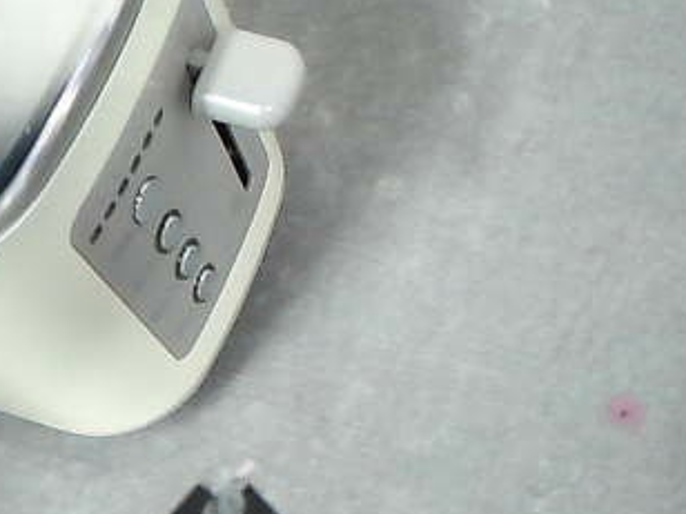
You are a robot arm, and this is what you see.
Does the pale lever surpass 6 centimeters in width? (yes/no)
Answer:
No
